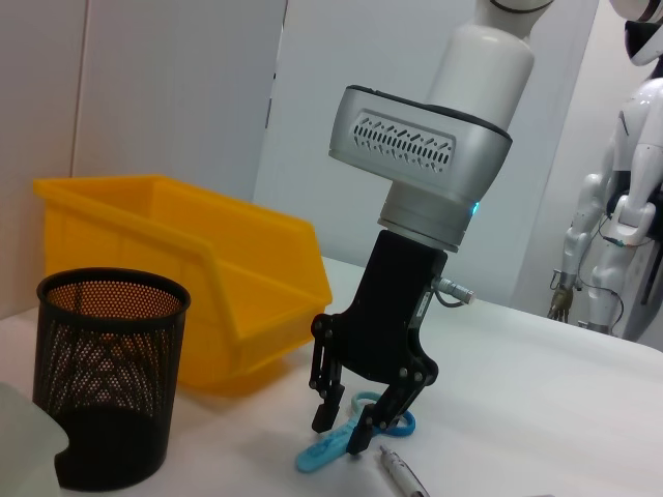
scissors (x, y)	323,455
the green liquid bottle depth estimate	No green liquid bottle in this image
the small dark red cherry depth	Can't see any small dark red cherry
